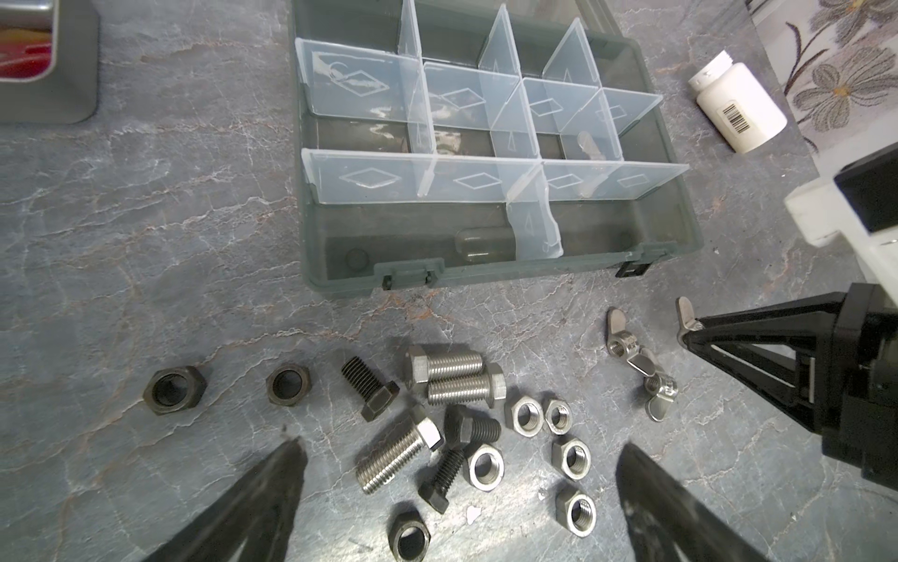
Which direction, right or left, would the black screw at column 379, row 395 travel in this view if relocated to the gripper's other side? right
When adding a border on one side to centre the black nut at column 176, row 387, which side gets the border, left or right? left
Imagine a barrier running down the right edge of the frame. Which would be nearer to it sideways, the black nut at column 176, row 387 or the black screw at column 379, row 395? the black screw
